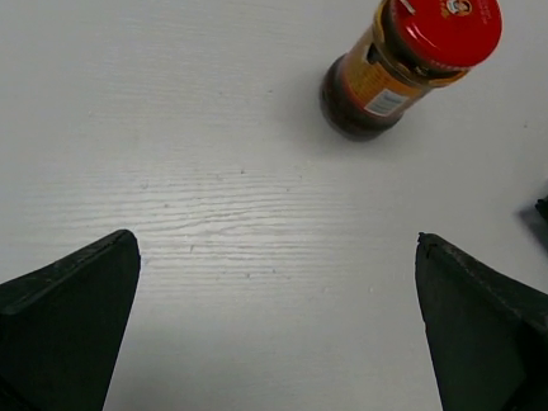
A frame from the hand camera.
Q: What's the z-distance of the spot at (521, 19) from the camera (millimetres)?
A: Approx. 448 mm.
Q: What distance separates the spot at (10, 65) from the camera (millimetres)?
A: Approx. 334 mm.
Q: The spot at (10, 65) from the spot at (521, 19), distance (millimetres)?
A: Approx. 431 mm.
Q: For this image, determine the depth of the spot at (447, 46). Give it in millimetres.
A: Approx. 257 mm.
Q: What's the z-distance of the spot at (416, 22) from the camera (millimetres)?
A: Approx. 254 mm.
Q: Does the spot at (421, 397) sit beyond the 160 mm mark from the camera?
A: Yes.
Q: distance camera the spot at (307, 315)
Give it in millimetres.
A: Approx. 351 mm.
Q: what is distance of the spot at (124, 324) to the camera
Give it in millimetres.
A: Approx. 142 mm.
